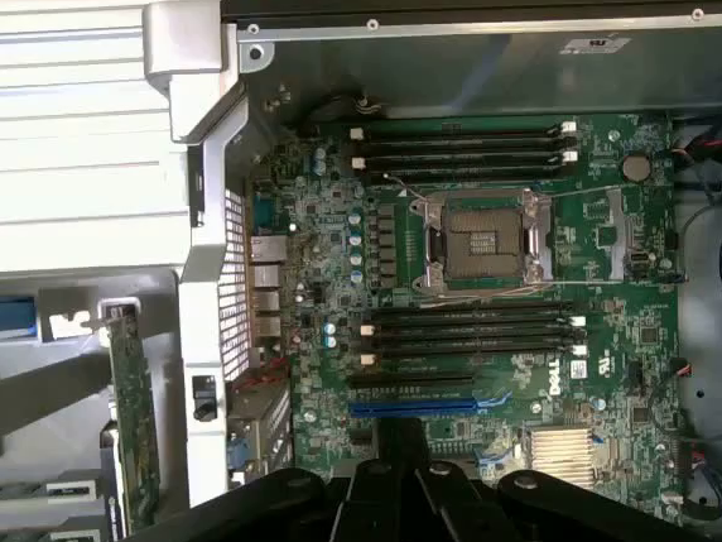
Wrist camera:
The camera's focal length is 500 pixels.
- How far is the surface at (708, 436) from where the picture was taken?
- 35.8cm
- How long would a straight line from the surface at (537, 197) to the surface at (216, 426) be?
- 26.6cm
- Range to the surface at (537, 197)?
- 35.6cm
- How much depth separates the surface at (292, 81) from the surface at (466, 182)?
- 8.0cm
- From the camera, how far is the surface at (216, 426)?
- 20.9cm
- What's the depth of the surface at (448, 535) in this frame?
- 8.2cm
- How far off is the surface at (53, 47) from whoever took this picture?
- 38.7cm
